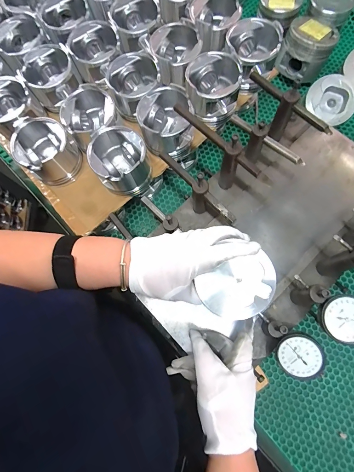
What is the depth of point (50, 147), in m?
0.425
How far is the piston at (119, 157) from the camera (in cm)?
44.5
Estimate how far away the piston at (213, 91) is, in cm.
47.5
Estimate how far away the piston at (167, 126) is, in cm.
46.3
